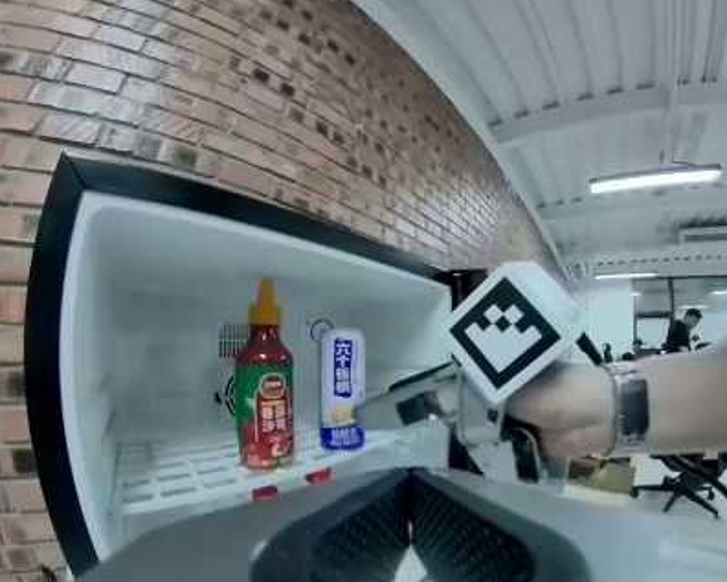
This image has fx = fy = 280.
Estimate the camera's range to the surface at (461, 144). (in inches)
About 56.2 in

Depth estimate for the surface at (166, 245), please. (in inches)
About 7.3 in

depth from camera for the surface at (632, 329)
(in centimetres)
About 387.8 cm

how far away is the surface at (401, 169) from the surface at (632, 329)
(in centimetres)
About 588.3 cm

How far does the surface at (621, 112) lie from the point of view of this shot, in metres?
About 1.311 m

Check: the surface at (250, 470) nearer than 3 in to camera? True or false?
False

